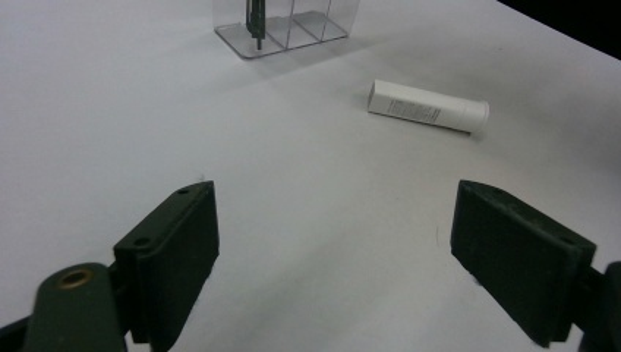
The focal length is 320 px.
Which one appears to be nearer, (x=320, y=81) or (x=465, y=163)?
(x=465, y=163)

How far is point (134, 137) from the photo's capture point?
0.193 meters

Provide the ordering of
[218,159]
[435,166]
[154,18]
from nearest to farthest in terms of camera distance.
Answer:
1. [218,159]
2. [435,166]
3. [154,18]

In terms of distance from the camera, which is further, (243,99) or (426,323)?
(243,99)

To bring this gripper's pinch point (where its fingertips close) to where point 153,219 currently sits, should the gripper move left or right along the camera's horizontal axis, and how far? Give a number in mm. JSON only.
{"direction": "left", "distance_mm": 47}

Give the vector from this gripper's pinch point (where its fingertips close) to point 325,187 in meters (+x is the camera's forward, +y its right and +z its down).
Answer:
(0.082, 0.000, -0.001)

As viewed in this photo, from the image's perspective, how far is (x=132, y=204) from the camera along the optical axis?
0.537 feet

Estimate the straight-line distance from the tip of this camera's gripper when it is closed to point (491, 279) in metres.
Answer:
0.052

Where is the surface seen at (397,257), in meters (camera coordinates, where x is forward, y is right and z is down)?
(0.174, 0.048, 0.044)

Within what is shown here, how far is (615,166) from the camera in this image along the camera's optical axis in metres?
0.269

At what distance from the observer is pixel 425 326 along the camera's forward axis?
0.152m

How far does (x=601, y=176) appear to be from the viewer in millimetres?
256

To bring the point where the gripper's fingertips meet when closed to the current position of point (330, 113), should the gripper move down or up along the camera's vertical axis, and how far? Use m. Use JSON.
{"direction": "up", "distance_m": 0.055}

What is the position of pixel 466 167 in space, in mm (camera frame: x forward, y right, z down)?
(232, 114, -6)

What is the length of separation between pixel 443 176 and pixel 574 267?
164 mm

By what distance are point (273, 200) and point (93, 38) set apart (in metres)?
0.204

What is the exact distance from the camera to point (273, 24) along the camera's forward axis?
0.257m

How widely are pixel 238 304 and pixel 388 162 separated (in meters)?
0.135

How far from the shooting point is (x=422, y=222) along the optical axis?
0.631 ft

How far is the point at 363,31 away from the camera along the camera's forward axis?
1.138 ft

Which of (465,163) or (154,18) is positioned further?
(154,18)

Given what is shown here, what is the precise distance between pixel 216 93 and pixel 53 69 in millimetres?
109

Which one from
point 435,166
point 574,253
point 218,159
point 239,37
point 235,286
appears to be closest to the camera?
point 574,253

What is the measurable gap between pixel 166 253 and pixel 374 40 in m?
0.330

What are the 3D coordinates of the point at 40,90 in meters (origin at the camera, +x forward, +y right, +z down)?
(0.202, -0.173, -0.055)

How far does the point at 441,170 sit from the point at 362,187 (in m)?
0.065

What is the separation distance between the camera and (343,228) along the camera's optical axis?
179 mm
